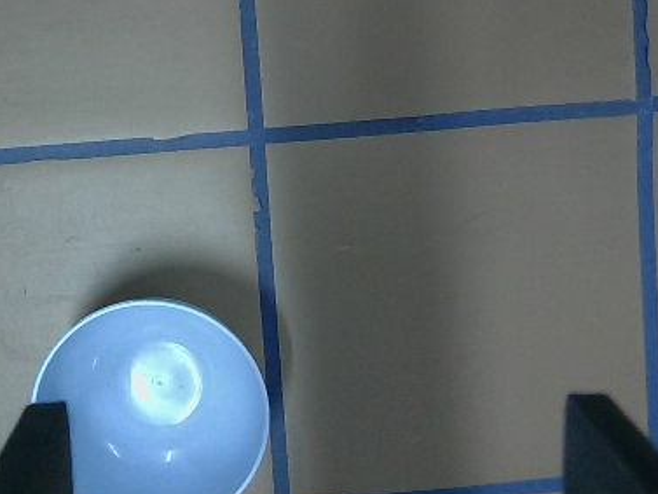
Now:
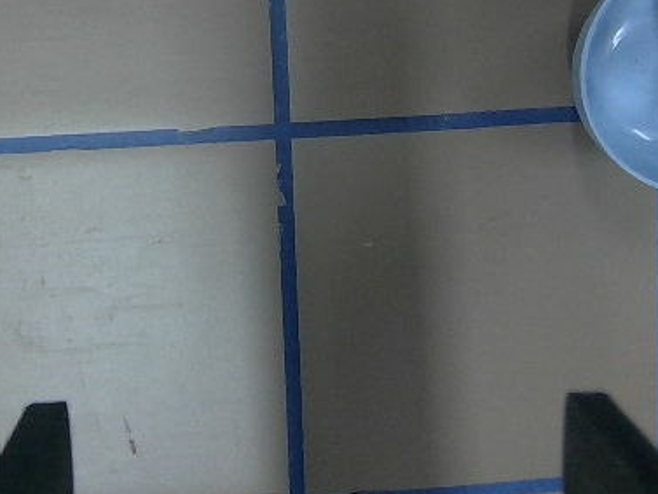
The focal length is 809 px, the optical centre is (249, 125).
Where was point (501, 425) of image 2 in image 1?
[486, 427]
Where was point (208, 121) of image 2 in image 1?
[184, 129]
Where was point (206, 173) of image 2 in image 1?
[183, 180]
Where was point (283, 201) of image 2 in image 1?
[258, 207]
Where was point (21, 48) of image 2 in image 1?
out of view
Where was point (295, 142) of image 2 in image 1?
[269, 147]
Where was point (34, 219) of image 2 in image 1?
[15, 229]
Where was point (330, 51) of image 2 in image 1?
[303, 57]
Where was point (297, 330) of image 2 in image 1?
[278, 335]
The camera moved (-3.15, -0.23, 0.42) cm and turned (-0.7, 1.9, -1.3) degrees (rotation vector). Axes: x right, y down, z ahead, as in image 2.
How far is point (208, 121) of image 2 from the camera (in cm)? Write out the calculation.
Match in image 1: (184, 129)
Lens distortion: small
Corrected for the turn = (184, 129) rotated by (0.7, -1.9, 1.3) degrees = (157, 117)
Disparity in x = 157 − 208 = -51 px
Pixels from centre = 157 − 249 = -92 px
Depth = (focal length × move right − pixels from centre × move ahead) ÷ disparity = (809 × (-3.15) − (-92) × 0.42) ÷ (-51) = (-2548.35 − (-38.64)) ÷ (-51) = -2509.71 ÷ (-51) = 49.2 cm
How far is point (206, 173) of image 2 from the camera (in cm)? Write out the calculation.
Match in image 1: (183, 180)
Lens distortion: small
Corrected for the turn = (183, 180) rotated by (0.7, -1.9, 1.3) degrees = (155, 168)
Disparity in x = 155 − 206 = -51 px
Pixels from centre = 155 − 249 = -94 px
Depth = (focal length × move right − pixels from centre × move ahead) ÷ disparity = (809 × (-3.15) − (-94) × 0.42) ÷ (-51) = (-2548.35 − (-39.48)) ÷ (-51) = -2508.87 ÷ (-51) = 49.2 cm
